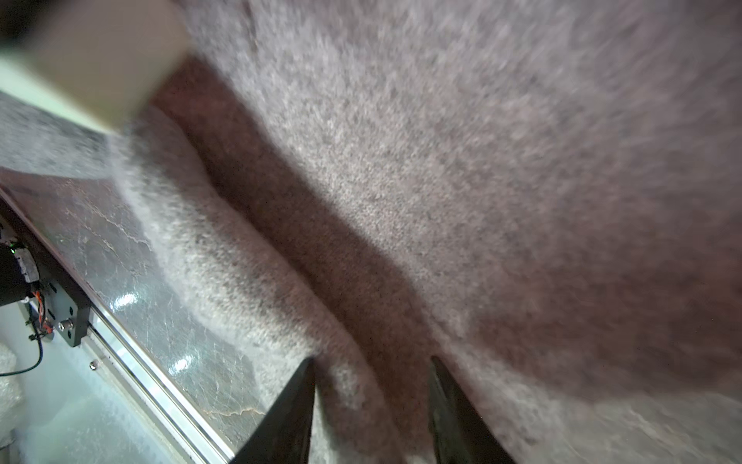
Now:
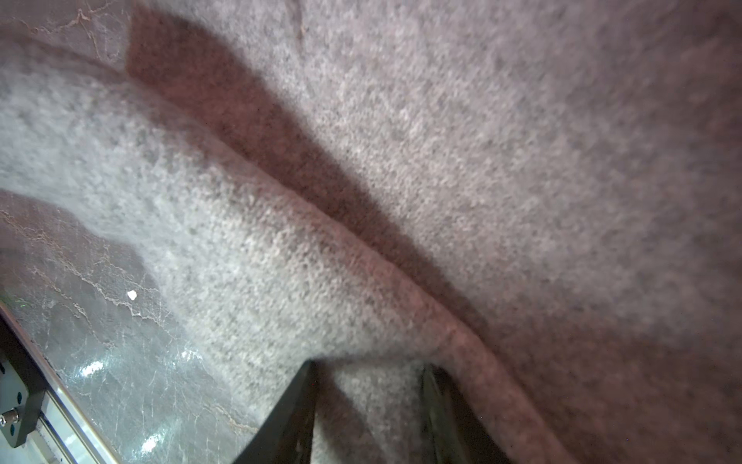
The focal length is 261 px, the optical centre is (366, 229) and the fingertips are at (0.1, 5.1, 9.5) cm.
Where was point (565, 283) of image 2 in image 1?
[430, 256]
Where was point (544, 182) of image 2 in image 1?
[422, 185]
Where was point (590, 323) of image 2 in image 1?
[444, 284]
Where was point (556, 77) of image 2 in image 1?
[430, 108]
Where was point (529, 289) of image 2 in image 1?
[410, 259]
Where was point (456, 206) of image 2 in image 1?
[366, 197]
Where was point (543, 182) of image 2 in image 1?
[421, 185]
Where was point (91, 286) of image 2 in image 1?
[114, 226]
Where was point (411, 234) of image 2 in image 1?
[336, 215]
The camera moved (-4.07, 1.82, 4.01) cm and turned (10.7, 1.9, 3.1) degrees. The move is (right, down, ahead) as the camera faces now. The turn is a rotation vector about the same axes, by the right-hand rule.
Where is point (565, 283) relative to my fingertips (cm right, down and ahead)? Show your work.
Match in image 1: (430, 256)
Lens distortion: small
Without the rotation = (430, 256) rotated by (-10.7, -1.9, -3.1) degrees = (426, 303)
Shift in x = 426 - 565 = -139 px
Pixels from centre = 426 - 366 = 60 px
Depth = (focal length * move right - pixels from centre * move ahead) / shift = (261 * (-4.07) - 60 * 4.01) / (-139) = (-1062.27 - 240.6) / (-139) = -1302.87 / (-139) = 9.4 cm
Right of the camera ≈ 7.2 cm
Down from the camera ≈ 1.8 cm
From the fingertips = (right, down, depth) - fingertips = (7.2, 1.8, 9.4) - (0.1, 5.1, 9.5) = (7.1, -3.3, -0.1) cm
Would the fingertips close on that exact spot? no
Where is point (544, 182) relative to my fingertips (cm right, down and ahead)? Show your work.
Match in image 1: (422, 185)
Lens distortion: small
Without the rotation = (422, 185) rotated by (-10.7, -1.9, -3.1) degrees = (411, 232)
Shift in x = 411 - 544 = -133 px
Pixels from centre = 411 - 366 = 45 px
Depth = (focal length * move right - pixels from centre * move ahead) / shift = (261 * (-4.07) - 45 * 4.01) / (-133) = (-1062.27 - 180.45) / (-133) = -1242.72 / (-133) = 9.3 cm
Right of the camera = (x - centre x) * depth / focal length = (544 - 366) * 9.3 / 261 = 6.3 cm
Down from the camera = (y - centre y) * depth / focal length = (182 - 229) * 9.3 / 261 = -1.7 cm
From the fingertips = (right, down, depth) - fingertips = (6.3, -1.7, 9.3) - (0.1, 5.1, 9.5) = (6.2, -6.8, -0.2) cm
Would the fingertips close on that exact spot? no
